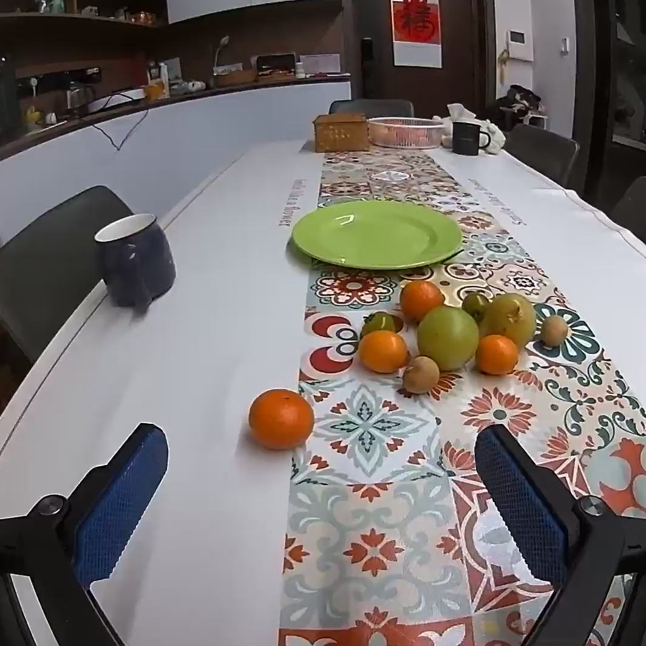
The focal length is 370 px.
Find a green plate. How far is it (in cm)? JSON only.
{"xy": [367, 235], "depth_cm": 48.3}
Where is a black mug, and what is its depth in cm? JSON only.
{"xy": [465, 131], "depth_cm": 92.2}
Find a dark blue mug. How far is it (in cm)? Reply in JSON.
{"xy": [138, 268], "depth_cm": 34.9}
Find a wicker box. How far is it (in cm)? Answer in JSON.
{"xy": [337, 131], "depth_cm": 96.6}
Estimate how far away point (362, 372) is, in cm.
28.9
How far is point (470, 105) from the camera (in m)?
2.142
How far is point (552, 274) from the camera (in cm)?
39.6
